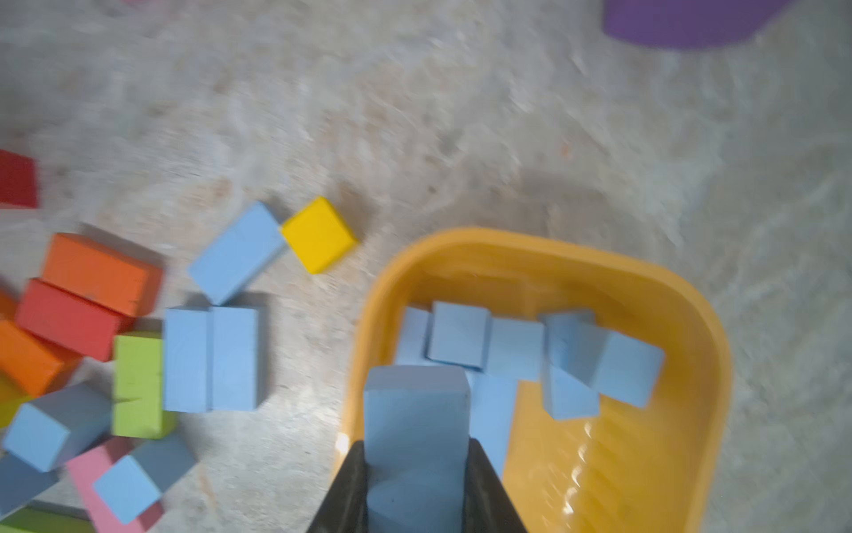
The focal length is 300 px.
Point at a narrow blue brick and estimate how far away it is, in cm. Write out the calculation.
Location: (241, 252)
Edges: (202, 289), (276, 219)
Size in the image = √((276 - 202)² + (289 - 219)²) = 102 px
True size ≈ 6.1 cm
Depth = focal length × true size / size in the image = 300 × 6.1 / 102 = 17.9 cm
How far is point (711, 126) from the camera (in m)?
0.189
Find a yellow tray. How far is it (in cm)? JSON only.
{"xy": [617, 471], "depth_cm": 17.4}
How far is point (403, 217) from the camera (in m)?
0.194
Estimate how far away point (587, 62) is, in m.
0.189
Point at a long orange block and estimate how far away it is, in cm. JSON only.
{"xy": [87, 269], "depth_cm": 18.4}
